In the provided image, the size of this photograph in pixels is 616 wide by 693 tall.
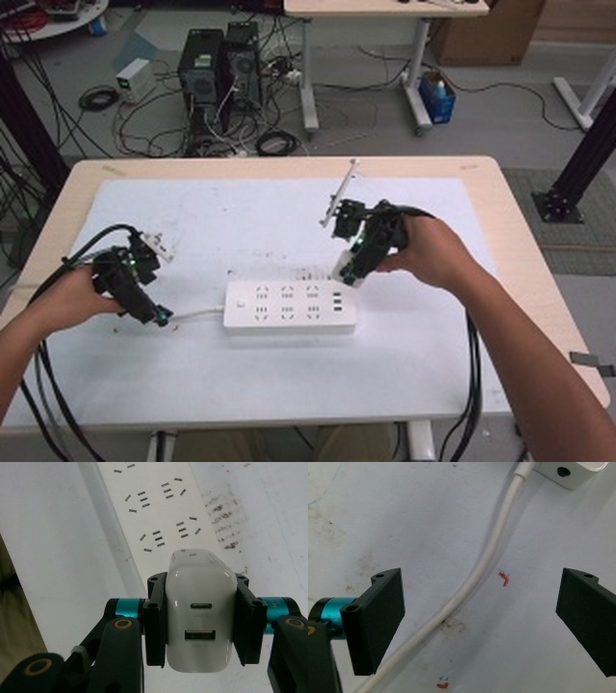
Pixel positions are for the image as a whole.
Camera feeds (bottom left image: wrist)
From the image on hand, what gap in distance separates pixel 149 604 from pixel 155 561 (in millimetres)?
133

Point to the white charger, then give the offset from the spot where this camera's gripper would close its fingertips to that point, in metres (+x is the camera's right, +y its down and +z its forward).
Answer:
[200, 621], offset (0.000, 0.012, -0.025)

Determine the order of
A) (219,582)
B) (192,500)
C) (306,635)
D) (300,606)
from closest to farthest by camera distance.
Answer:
(306,635), (219,582), (192,500), (300,606)

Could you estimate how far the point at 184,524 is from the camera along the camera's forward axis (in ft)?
0.68

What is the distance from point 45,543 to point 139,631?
22.1 cm

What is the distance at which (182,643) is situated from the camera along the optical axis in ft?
0.29

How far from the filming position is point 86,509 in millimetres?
243

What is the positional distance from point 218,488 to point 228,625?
0.642 feet

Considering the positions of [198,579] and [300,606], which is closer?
[198,579]

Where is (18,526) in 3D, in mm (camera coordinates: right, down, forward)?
(-152, -57, 249)

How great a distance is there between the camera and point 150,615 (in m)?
0.08

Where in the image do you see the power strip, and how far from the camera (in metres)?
(156, 515), 0.210 metres

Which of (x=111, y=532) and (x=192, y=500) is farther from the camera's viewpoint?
(x=111, y=532)

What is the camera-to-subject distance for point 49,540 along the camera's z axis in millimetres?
247

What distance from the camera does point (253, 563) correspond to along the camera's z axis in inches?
9.11

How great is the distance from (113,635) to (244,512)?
22.2cm

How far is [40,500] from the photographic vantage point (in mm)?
246

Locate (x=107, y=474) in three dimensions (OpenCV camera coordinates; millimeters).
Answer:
(-46, -103, 212)

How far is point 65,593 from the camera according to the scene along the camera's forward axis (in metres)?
0.25
